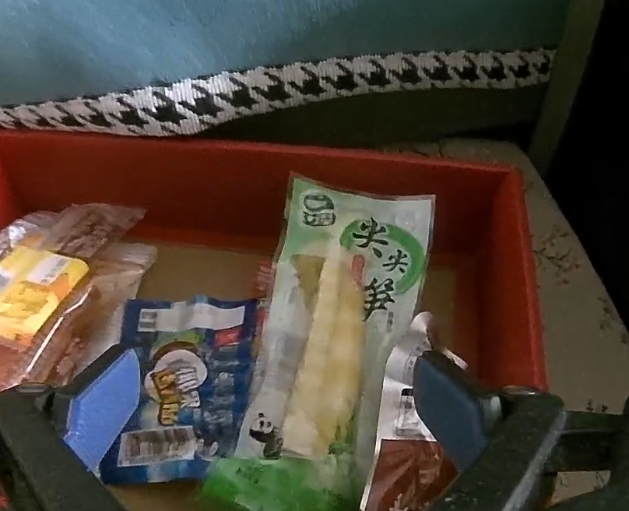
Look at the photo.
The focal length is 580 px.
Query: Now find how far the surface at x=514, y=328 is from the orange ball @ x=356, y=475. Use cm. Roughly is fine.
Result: Not in view
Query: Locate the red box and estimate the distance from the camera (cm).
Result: x=507, y=237, 25 cm
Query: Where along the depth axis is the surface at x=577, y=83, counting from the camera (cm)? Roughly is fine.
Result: 30
